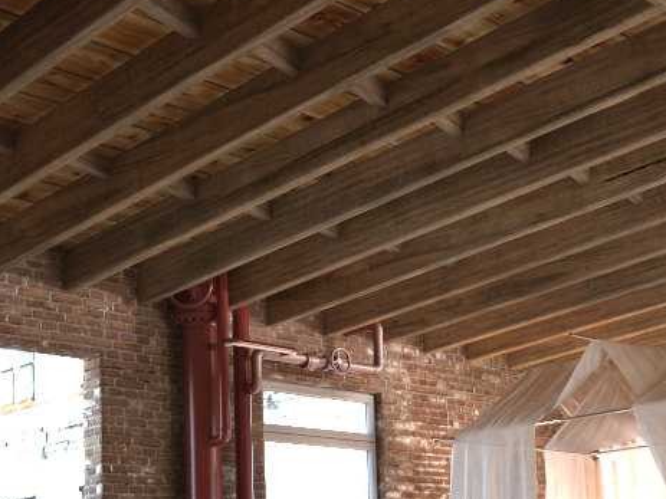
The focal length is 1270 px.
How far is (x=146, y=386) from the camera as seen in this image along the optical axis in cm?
902

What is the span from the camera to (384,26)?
5939mm

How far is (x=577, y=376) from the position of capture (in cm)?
873

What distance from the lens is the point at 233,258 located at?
843 cm

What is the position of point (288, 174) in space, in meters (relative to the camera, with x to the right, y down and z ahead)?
(-0.25, -0.40, 7.21)

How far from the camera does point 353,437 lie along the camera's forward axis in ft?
34.0

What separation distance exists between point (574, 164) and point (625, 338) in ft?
15.7

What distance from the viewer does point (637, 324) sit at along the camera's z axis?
428 inches

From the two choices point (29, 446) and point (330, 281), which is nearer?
point (330, 281)

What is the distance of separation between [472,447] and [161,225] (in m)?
2.71

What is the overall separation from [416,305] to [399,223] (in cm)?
156

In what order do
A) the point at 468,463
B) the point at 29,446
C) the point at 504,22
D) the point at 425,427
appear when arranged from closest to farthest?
the point at 504,22, the point at 468,463, the point at 425,427, the point at 29,446

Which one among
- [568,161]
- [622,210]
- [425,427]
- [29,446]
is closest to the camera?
[568,161]

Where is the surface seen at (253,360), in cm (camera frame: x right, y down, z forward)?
(-57, 80, 925)

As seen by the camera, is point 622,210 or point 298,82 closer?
point 298,82

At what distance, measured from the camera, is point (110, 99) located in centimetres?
643

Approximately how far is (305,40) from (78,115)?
1.23m

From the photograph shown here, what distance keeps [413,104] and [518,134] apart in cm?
62

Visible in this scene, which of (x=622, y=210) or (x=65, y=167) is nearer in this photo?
(x=65, y=167)

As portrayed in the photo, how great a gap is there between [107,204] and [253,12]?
6.91 ft

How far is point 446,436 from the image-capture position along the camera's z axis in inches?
435

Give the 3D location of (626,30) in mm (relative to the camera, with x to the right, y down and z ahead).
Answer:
(1416, -1046, 6334)

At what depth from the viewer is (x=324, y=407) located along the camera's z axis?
1025 cm
